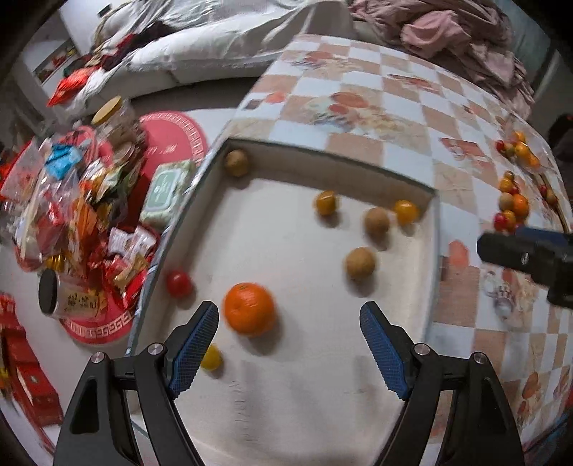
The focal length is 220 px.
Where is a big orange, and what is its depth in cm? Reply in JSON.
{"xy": [249, 314], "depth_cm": 13.6}
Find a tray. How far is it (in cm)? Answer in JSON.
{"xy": [304, 394], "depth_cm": 14.2}
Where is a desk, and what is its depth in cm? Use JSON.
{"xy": [362, 108], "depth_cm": 24.6}
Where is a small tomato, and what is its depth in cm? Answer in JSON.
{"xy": [178, 282], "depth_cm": 16.2}
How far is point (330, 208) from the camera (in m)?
0.18
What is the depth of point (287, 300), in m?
0.17
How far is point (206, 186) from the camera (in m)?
0.19
